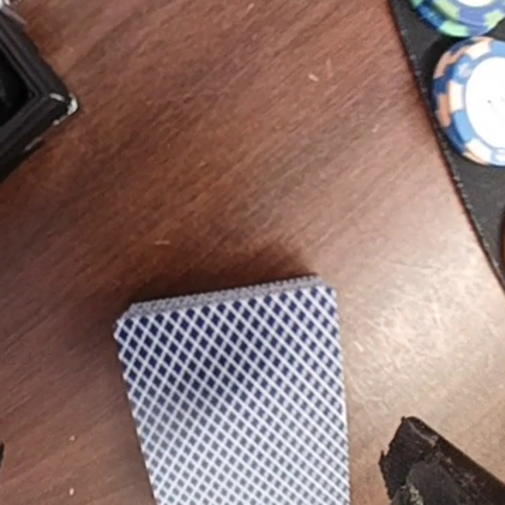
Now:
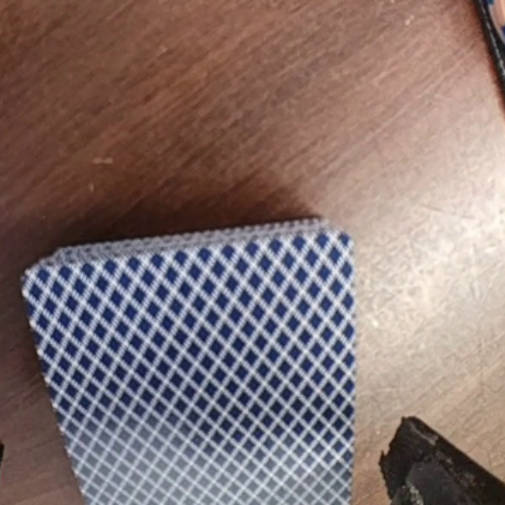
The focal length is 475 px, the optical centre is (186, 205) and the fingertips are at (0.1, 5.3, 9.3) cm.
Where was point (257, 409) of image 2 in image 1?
[276, 410]
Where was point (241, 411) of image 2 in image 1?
[265, 411]
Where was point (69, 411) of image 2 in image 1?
[145, 417]
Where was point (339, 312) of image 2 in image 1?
[328, 339]
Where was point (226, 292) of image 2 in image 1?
[252, 329]
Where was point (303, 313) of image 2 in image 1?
[304, 341]
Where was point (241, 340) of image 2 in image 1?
[263, 361]
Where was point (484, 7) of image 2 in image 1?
[432, 112]
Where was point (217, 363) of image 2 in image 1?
[248, 377]
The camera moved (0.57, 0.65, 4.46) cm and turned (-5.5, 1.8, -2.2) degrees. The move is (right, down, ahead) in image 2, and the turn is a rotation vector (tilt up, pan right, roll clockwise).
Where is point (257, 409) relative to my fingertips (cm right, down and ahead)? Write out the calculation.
Match in image 1: (276, 410)
Lens distortion: too large to triangulate
Estimated depth ≈ 8.9 cm
Right of the camera ≈ 1.4 cm
Down from the camera ≈ 4.1 cm
Offset = (right, down, depth) - fingertips = (1.4, 4.1, 8.9) - (0.1, 5.3, 9.3) = (1.3, -1.2, -0.4) cm
Is that point where the fingertips would close? maybe
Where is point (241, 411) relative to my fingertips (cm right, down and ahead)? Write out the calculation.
Match in image 1: (265, 411)
Lens distortion: too large to triangulate
Estimated depth ≈ 8.9 cm
Right of the camera ≈ 1.1 cm
Down from the camera ≈ 4.1 cm
Offset = (right, down, depth) - fingertips = (1.1, 4.1, 8.9) - (0.1, 5.3, 9.3) = (1.0, -1.2, -0.4) cm
Is that point where the fingertips would close? maybe
